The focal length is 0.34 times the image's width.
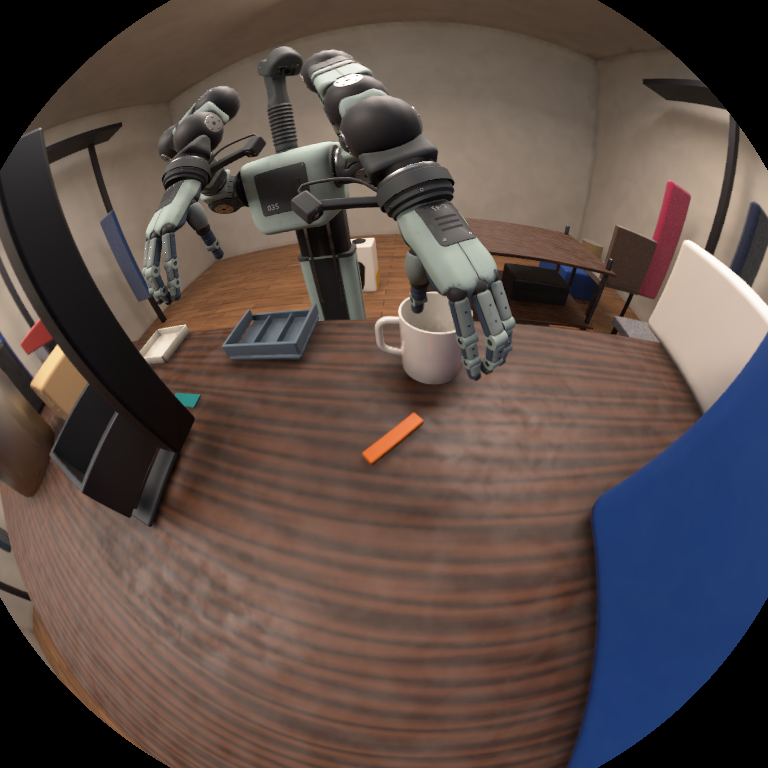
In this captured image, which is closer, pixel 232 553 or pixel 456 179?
pixel 232 553

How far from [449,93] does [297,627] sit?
13.292 ft

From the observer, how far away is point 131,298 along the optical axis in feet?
7.04

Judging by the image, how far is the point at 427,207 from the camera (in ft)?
0.53

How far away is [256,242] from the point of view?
3476mm

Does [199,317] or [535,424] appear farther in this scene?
[199,317]

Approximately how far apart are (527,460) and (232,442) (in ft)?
1.35

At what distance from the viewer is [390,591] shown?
214mm

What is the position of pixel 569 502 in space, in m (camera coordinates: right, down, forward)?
(0.229, 0.146, 0.248)

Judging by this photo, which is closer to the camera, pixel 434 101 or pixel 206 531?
pixel 206 531

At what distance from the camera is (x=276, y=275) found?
2.75m

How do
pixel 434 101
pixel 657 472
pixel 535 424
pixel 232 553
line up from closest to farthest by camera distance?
pixel 657 472 → pixel 232 553 → pixel 535 424 → pixel 434 101

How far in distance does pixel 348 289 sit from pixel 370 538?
0.87m

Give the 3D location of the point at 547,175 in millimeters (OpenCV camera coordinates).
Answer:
(2162, -2757, 2247)

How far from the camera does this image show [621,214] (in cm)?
174.6

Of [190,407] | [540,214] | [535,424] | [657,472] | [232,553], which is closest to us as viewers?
[657,472]

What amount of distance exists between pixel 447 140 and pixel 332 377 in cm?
356.3

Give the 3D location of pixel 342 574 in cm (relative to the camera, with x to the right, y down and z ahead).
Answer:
(-4.4, 20.2, 22.9)

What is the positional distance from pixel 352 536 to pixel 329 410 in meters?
0.18

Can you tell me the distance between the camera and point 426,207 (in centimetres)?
16.2

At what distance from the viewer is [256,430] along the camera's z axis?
356 millimetres

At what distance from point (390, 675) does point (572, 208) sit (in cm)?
451.0

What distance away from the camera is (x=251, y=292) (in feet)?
8.37
